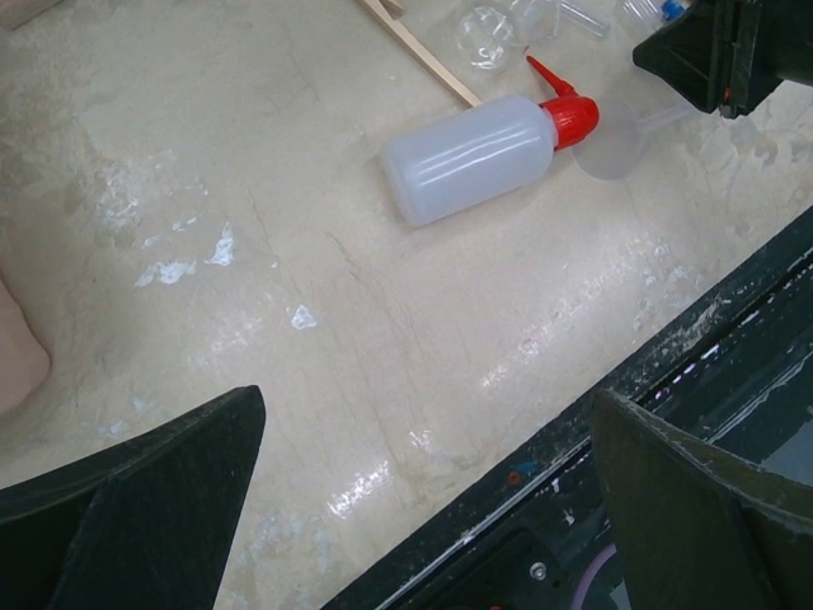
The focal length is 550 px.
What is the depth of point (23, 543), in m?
0.065
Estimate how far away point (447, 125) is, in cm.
34.9
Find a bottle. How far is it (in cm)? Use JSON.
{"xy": [477, 155], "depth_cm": 34.6}
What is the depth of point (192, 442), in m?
0.107
